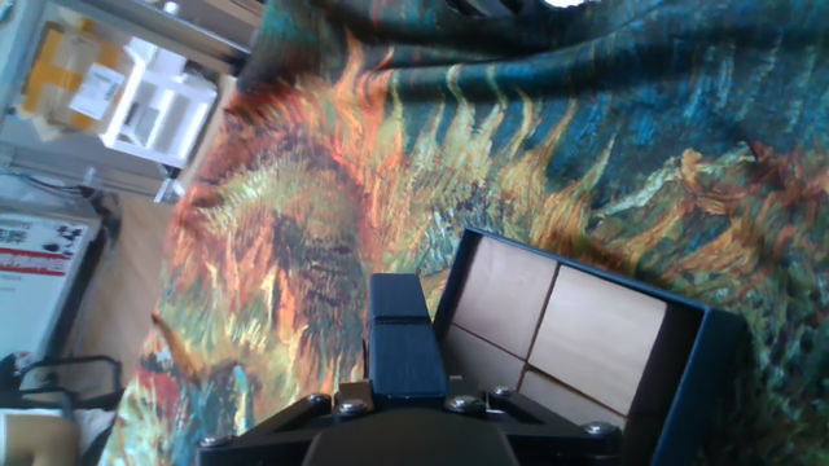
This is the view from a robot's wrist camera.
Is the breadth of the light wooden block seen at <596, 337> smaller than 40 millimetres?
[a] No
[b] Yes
[a]
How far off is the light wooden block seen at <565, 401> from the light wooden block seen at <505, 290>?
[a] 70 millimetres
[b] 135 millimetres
[a]
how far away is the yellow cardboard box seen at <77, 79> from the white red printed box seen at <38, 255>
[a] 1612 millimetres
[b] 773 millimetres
[a]
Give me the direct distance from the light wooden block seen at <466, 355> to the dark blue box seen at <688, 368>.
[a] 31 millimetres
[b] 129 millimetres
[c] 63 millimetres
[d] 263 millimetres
[b]
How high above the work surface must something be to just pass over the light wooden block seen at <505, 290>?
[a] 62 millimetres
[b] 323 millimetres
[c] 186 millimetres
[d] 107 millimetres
[a]
